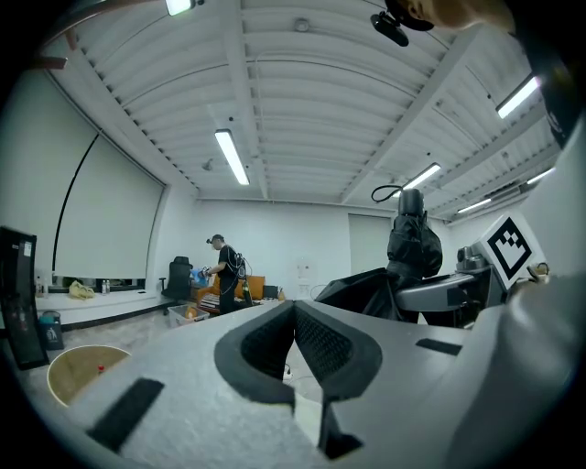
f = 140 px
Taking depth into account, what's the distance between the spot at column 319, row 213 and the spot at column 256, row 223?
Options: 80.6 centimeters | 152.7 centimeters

152.7 centimeters

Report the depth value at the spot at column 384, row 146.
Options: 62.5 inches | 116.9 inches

62.5 inches

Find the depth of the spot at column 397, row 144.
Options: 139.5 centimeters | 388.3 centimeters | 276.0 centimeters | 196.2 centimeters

139.5 centimeters

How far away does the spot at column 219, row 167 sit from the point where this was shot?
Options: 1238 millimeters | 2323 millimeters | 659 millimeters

2323 millimeters

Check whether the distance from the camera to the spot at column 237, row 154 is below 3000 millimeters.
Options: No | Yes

Yes

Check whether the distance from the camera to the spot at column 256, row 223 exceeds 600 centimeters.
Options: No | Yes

No

